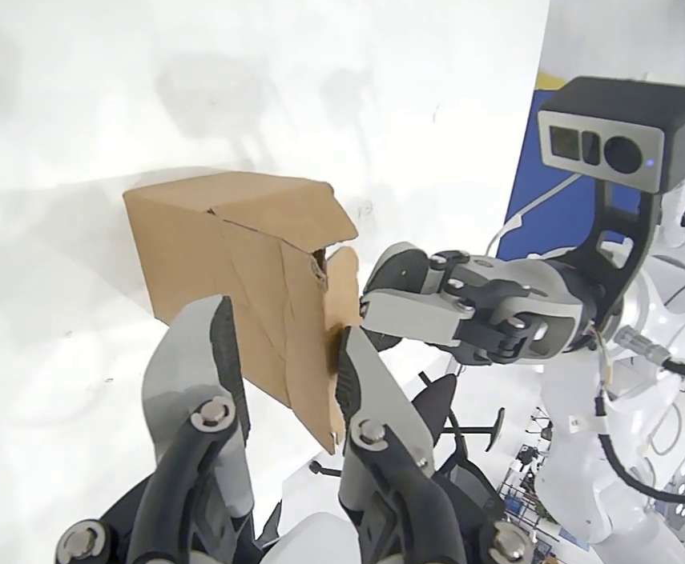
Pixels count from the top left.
How far from the camera would you say the spot at pixel (x=359, y=384) is? I need it in millimeters. Just the number.

106

Calculate the distance from the spot at pixel (x=274, y=52) to the carton at pixel (x=195, y=251). I need it in millimeters. Just the number.

161

The spot at pixel (x=597, y=195) vs the carton at pixel (x=195, y=251), which is nearer the lens?

carton at pixel (x=195, y=251)

